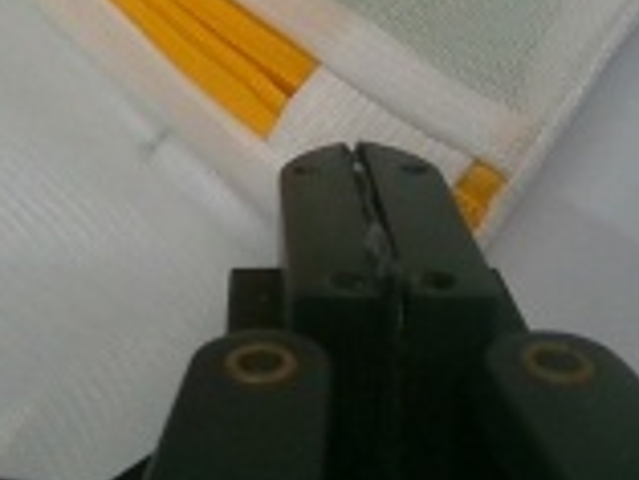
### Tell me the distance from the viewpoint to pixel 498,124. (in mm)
101 millimetres.

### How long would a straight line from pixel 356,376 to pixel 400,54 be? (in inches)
1.8 inches.

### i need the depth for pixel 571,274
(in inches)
4.2 inches.

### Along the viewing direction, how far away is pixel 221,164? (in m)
0.101 metres.

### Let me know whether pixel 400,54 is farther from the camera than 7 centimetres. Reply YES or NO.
YES.

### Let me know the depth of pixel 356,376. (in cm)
7.3 centimetres.

